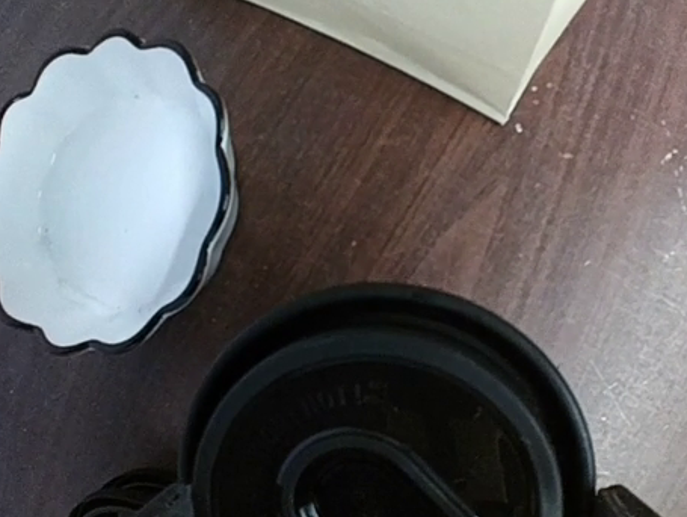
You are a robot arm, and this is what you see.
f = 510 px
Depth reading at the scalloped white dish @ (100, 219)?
23.0 cm.
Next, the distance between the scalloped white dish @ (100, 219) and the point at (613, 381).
25.1 cm.
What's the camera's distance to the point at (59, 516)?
23.2 cm.
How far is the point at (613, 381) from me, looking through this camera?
19.8 cm.
